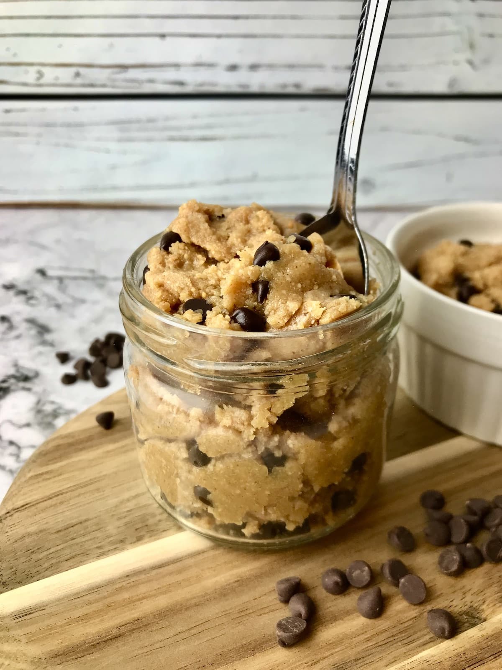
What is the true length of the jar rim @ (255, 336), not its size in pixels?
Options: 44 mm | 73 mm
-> 73 mm
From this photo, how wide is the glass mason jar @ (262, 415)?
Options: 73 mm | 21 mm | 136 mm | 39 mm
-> 73 mm
